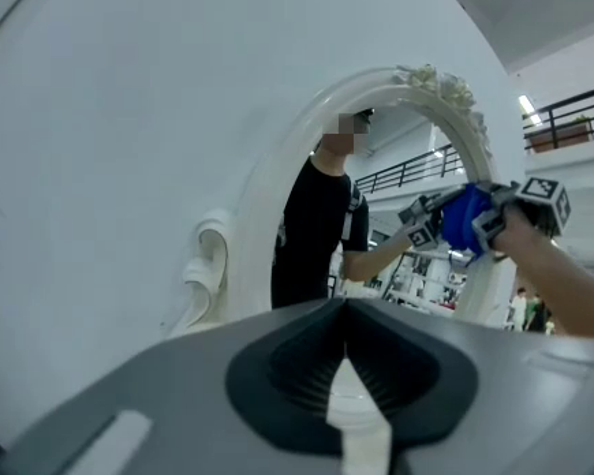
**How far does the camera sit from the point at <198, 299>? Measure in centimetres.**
About 24.8 centimetres.

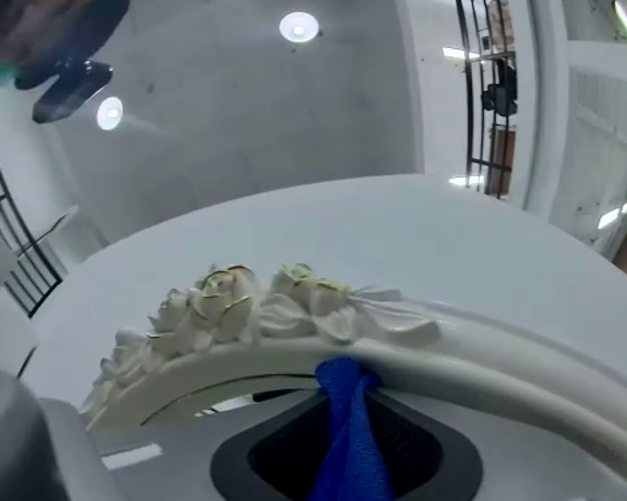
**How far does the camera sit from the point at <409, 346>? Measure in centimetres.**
About 8.6 centimetres.

